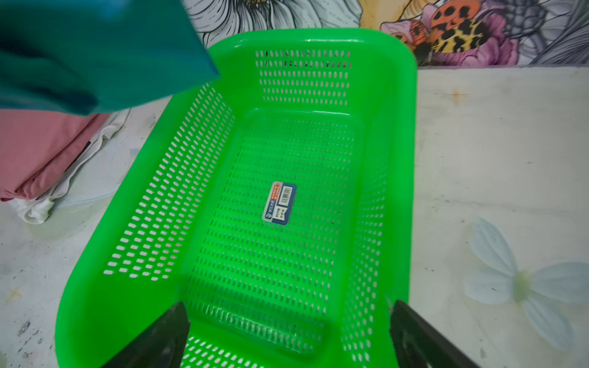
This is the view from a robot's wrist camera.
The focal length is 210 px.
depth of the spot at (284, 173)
0.295 meters
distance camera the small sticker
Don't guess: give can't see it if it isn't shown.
0.279 meters
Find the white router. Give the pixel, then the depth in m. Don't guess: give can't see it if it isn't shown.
can't see it
